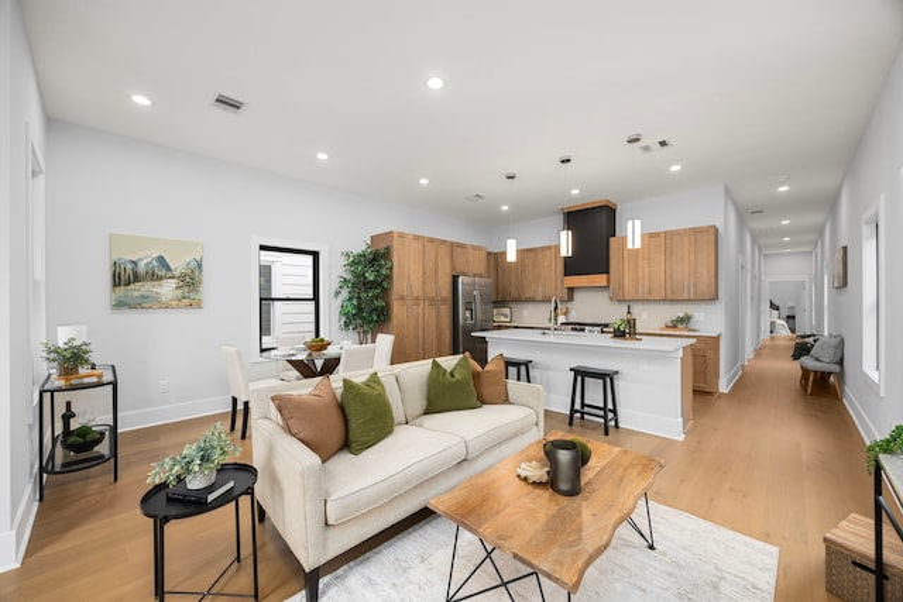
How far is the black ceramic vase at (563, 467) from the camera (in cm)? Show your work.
Edges: (562, 438), (564, 496)
Actual size ≈ 26.4 cm
Size in the image = sqrt((564 - 562)^2 + (496 - 438)^2) = 58 px
Focal length ≈ 380 px
Depth = focal length * actual size / size in the image = 380 * 26.4 / 58 = 173.0 cm
